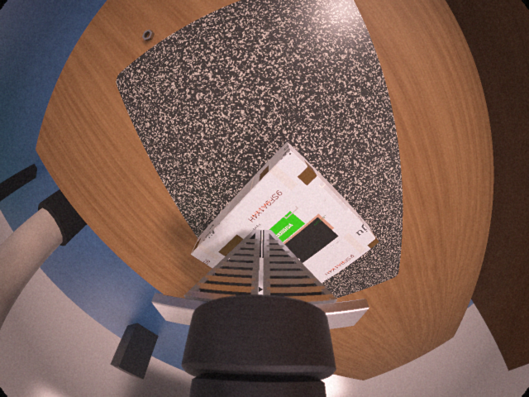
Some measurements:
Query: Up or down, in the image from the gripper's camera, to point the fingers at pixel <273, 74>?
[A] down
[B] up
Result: [B] up
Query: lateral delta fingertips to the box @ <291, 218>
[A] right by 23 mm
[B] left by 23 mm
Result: [A] right by 23 mm
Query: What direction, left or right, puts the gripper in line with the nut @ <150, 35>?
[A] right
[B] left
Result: [B] left
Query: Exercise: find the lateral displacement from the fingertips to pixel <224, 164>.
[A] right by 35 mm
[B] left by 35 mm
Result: [B] left by 35 mm
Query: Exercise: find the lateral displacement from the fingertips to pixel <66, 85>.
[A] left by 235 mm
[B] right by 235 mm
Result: [A] left by 235 mm
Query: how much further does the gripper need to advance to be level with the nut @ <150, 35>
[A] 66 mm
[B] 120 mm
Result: [A] 66 mm
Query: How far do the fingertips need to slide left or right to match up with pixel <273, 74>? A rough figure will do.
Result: Right by 8 mm.
